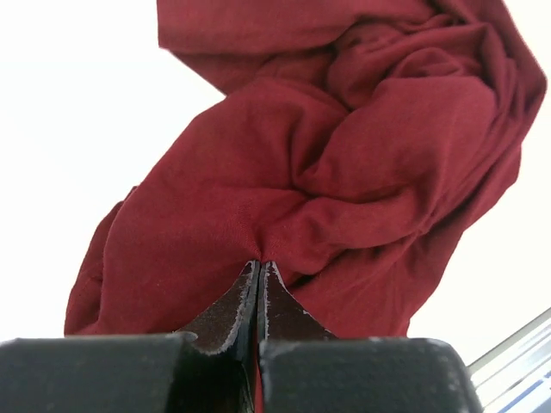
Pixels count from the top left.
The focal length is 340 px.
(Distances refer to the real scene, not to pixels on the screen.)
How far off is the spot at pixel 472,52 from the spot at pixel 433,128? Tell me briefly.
0.070 meters or so.

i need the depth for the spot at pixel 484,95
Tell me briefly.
About 0.157 meters.

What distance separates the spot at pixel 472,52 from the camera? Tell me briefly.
0.180 meters or so.

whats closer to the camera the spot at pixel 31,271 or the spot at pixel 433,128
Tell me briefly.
The spot at pixel 433,128 is nearer.

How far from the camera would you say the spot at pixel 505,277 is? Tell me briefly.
Close to 0.306 meters.

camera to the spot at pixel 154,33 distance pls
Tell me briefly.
Around 0.179 meters.

